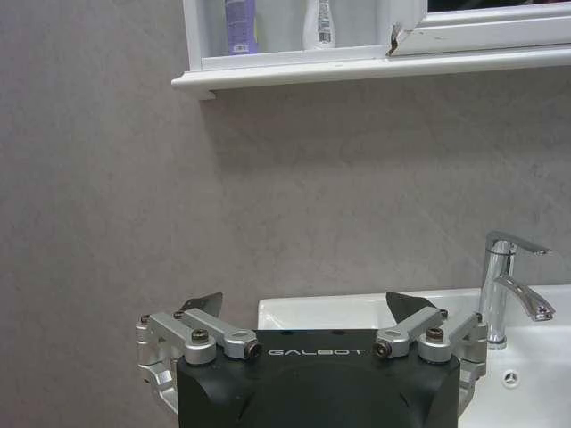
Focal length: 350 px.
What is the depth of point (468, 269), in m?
0.64
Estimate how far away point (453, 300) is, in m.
0.63
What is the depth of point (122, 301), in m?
0.68
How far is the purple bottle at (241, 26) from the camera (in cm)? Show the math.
True span ≈ 4.0 cm
Edges: (227, 27), (255, 26)
Apparent span = sqrt((255 - 227)^2 + (27 - 26)^2) = 28 px
Depth = focal length * true span / apparent span = 350 * 4.0 / 28 = 50.0 cm
